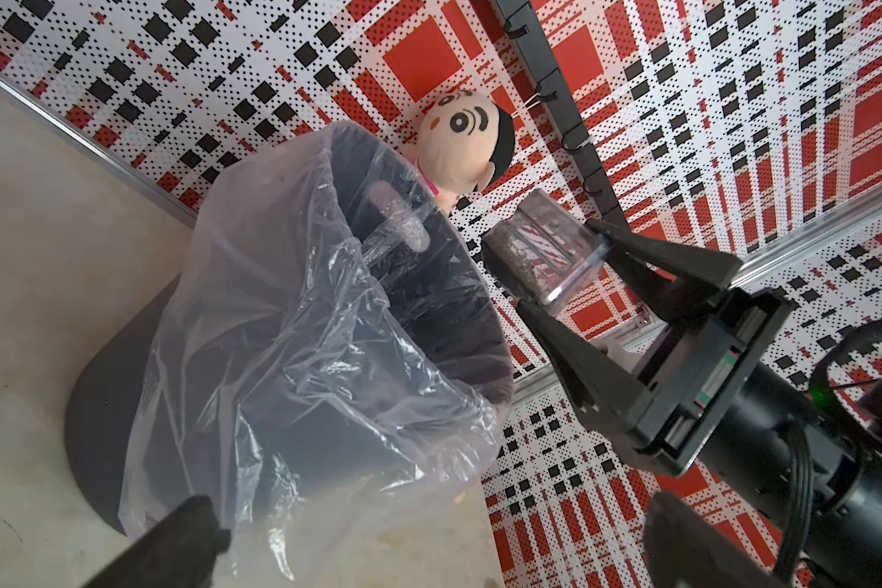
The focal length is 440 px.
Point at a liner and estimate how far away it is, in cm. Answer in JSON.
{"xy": [310, 356], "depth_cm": 20.1}
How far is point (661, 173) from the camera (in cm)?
67.9
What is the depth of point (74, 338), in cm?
37.1
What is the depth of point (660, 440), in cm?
20.2
